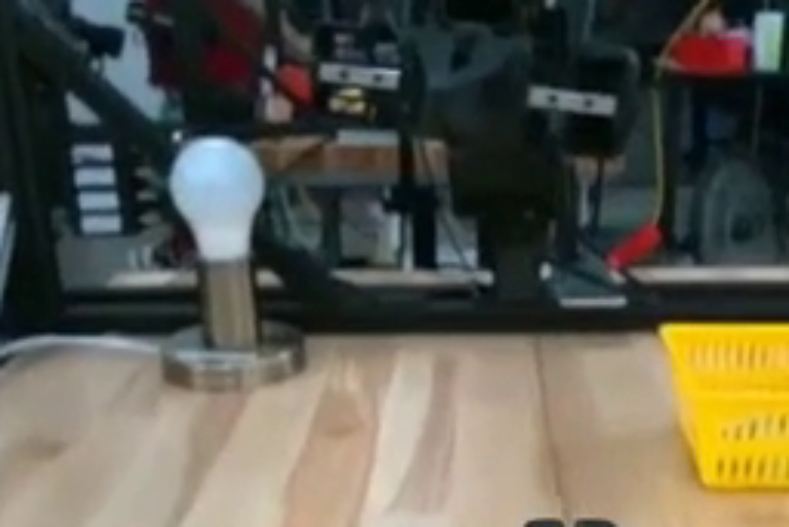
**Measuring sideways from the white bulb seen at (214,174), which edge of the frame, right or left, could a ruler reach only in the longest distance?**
right

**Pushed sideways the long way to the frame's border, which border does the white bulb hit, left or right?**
right

